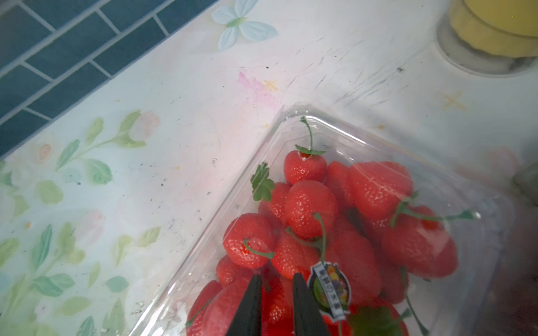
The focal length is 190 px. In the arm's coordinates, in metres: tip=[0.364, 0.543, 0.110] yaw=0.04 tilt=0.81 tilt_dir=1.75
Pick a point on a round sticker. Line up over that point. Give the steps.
Round sticker: at (330, 291)
Where the gripper would land: (281, 271)
Gap right in the picture ~ 0.028 m
Gap up in the picture ~ -0.003 m
Picture right, in the arm's axes = (cos(yaw), sin(yaw)) = (cos(0.04), sin(0.04)) = (0.999, 0.040)
Picture up, in the arm's axes = (-sin(yaw), cos(yaw)) = (-0.040, 0.999)
Move = gap right * picture right + gap up * picture up = 0.028 * (0.999, 0.040) + (-0.003) * (-0.040, 0.999) = (0.028, -0.002) m
New position = tip + move = (0.364, 0.543) + (0.028, -0.002) = (0.392, 0.541) m
Length of the move = sqrt(0.028**2 + (-0.002)**2) = 0.028 m
Lined up before moving (within 0.02 m)? 0.028 >= 0.02, so no
